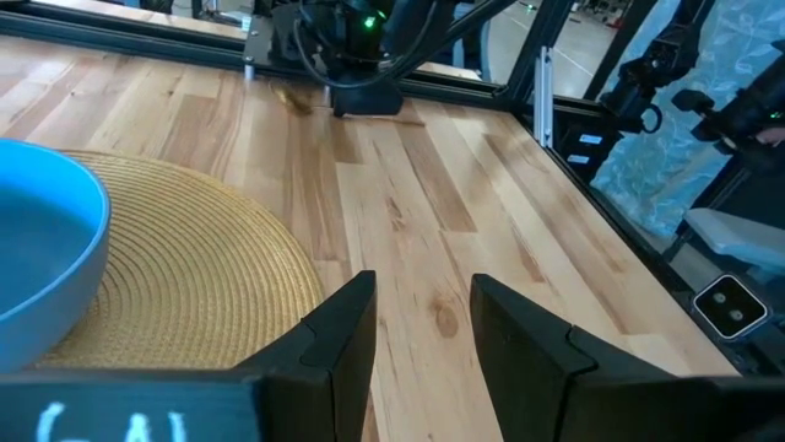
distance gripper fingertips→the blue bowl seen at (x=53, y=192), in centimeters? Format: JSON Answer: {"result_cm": 25.3}
